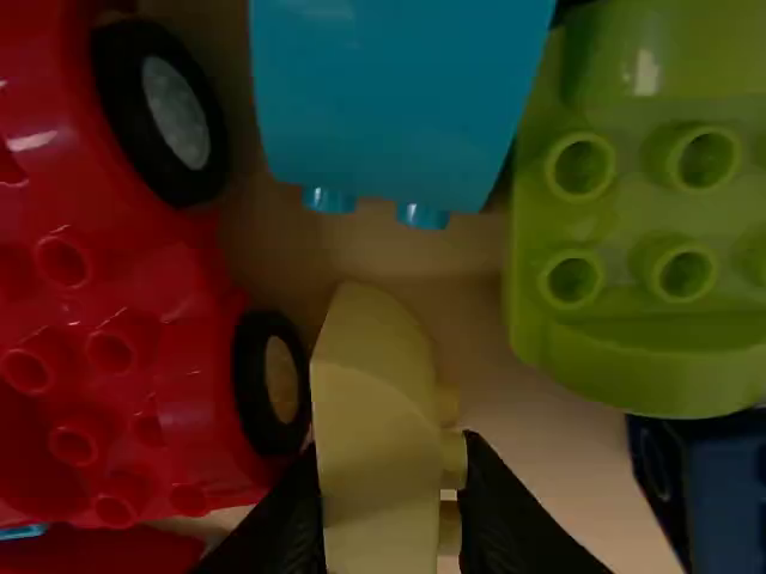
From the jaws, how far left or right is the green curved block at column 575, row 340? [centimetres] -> 2.7 right
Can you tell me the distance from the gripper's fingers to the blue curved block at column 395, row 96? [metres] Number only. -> 0.070
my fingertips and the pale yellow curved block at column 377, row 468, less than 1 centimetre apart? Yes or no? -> no
